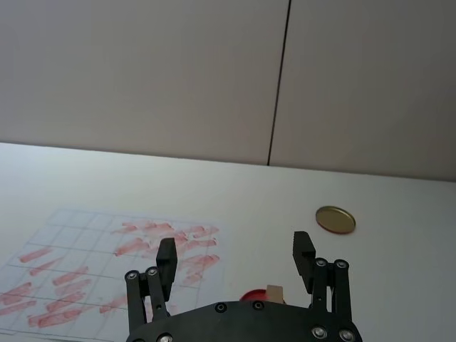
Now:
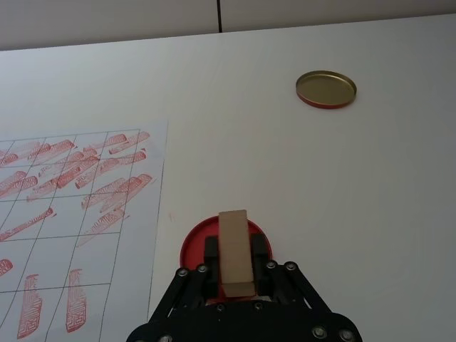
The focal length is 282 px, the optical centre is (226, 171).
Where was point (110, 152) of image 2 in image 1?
[194, 236]
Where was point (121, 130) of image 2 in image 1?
[200, 223]
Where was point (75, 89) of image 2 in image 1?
[172, 189]
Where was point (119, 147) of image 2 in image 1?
[199, 234]
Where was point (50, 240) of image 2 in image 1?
hidden
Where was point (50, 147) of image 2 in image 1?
[156, 225]
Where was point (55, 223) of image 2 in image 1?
hidden
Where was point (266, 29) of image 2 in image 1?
[300, 169]
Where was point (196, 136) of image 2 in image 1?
[248, 236]
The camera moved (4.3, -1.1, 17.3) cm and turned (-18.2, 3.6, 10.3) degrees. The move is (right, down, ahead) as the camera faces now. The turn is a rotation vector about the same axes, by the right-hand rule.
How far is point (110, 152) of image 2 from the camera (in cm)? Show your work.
In image 1: (194, 236)
Lens distortion: small
Corrected for the turn = (194, 236) rotated by (18.2, -3.6, -10.3) degrees = (181, 152)
Parallax in x = 181 - 110 = 71 px
Pixels from centre = 181 - 226 = -45 px
Depth = (focal length · move right - pixels from centre · move ahead) / parallax = (282 · 4.3 - (-45) · 17.3) / 71 = (1212.6 - (-778.5)) / 71 = 1991.1 / 71 = 28.0 cm
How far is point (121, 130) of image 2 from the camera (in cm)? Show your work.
In image 1: (200, 223)
Lens distortion: small
Corrected for the turn = (200, 223) rotated by (18.2, -3.6, -10.3) degrees = (184, 139)
Parallax in x = 184 - 121 = 63 px
Pixels from centre = 184 - 226 = -42 px
Depth = (focal length · move right - pixels from centre · move ahead) / parallax = (282 · 4.3 - (-42) · 17.3) / 63 = (1212.6 - (-726.6)) / 63 = 1939.2 / 63 = 30.8 cm
